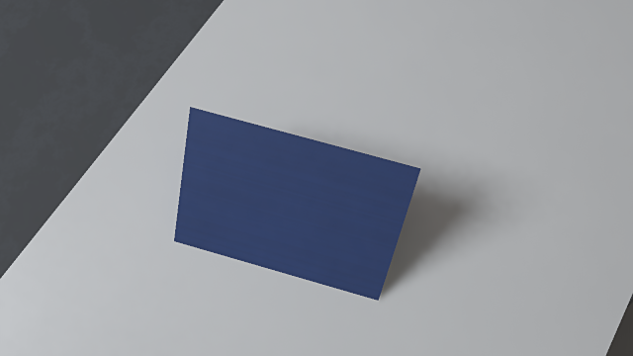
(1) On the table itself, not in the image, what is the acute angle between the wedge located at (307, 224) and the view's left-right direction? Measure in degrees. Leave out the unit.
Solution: 16
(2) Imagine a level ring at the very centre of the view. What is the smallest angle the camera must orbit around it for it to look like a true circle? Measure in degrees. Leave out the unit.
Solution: 18
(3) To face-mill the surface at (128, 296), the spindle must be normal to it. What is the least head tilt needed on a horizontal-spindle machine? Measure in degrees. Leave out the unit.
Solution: 90
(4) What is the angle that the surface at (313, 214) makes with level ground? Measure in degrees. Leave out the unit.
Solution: 41
